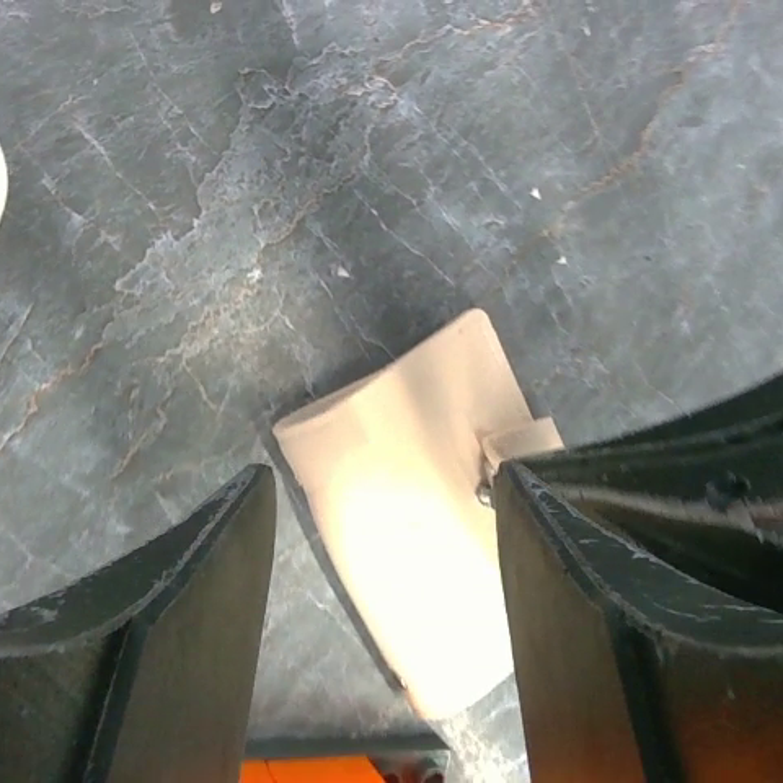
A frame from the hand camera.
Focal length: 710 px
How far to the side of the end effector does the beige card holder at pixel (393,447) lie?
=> 0.1 inches right
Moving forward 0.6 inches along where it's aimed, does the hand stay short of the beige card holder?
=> yes
